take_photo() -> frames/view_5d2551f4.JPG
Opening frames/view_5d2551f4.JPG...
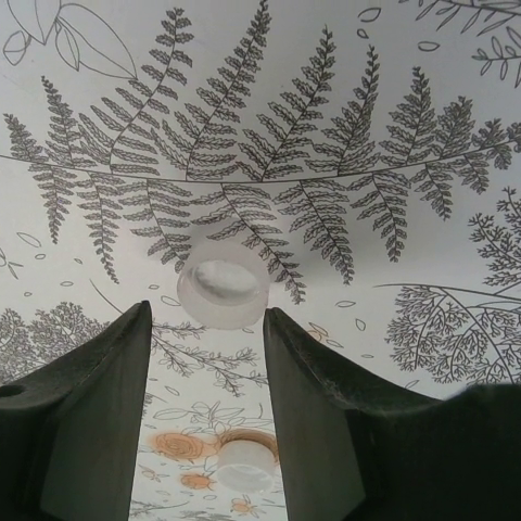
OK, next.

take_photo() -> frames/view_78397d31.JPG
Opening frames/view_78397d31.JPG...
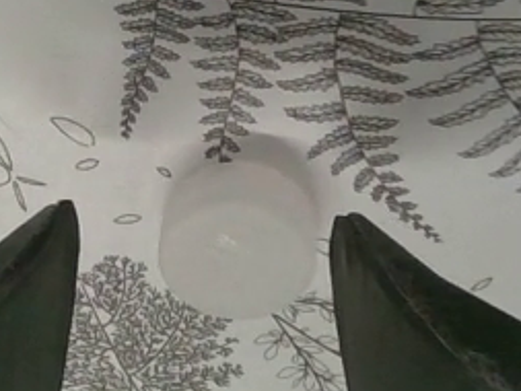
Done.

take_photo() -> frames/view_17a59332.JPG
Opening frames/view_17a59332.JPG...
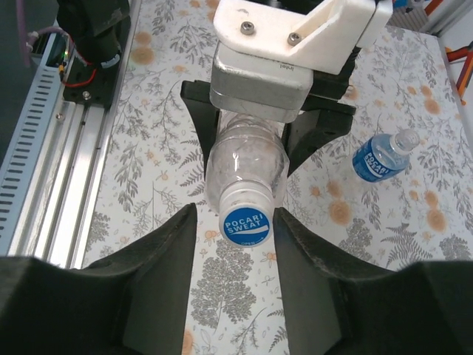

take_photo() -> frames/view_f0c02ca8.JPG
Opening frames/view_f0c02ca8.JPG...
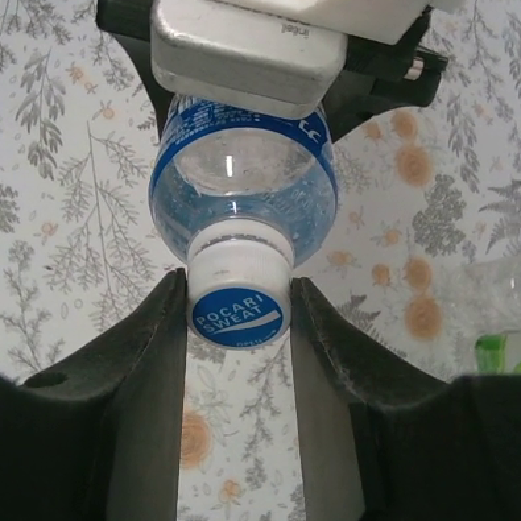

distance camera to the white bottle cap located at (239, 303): 13.9 centimeters
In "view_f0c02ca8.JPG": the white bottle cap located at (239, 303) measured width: 2.8 centimeters
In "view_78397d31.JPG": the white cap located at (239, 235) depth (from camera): 16.5 centimeters
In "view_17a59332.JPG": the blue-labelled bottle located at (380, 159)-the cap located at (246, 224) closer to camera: the cap
